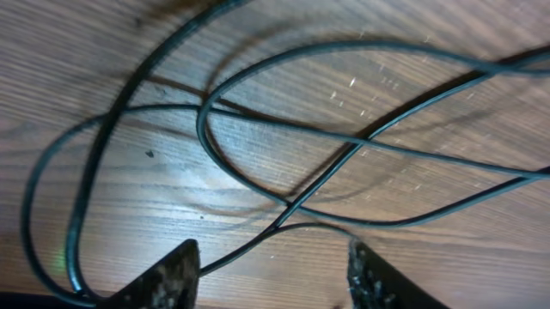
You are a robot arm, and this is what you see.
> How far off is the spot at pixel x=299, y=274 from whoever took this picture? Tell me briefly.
Around 257 millimetres.
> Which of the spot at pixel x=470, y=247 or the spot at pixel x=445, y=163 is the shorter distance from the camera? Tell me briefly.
The spot at pixel x=445, y=163.
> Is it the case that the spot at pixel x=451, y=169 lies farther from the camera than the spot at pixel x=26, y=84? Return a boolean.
true
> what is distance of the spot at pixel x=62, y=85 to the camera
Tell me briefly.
Estimated at 127 millimetres.
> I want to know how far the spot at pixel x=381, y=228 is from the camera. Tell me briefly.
Its depth is about 215 millimetres.
